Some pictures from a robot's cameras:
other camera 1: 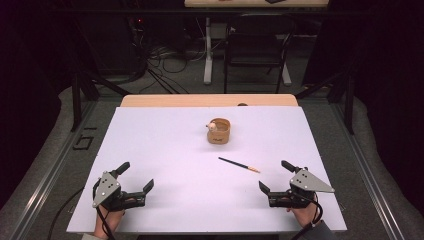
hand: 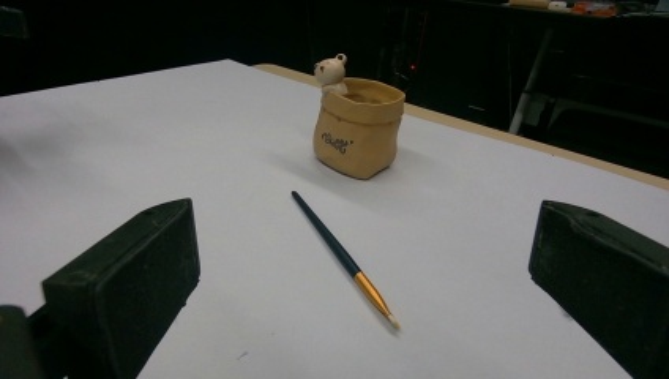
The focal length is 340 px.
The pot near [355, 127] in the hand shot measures 3.1 inches across.
